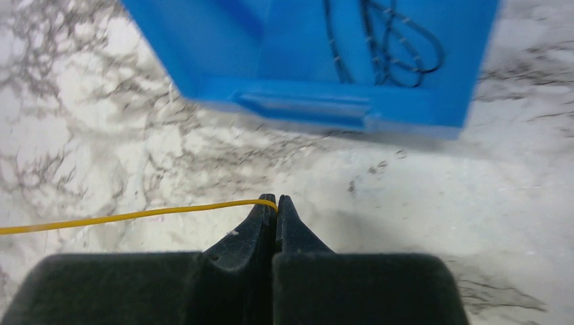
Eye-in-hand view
How far into the scene is the spot at pixel [352, 28], counting from the camera? -> 0.191 m.
Give me the range from the camera to the spot at pixel [114, 99]. -> 0.289 m.
Compute the depth of the spot at pixel [530, 43] in camera coordinates. -> 0.156 m.
What distance is the spot at pixel [233, 35] from the camera at? -> 0.191 m.
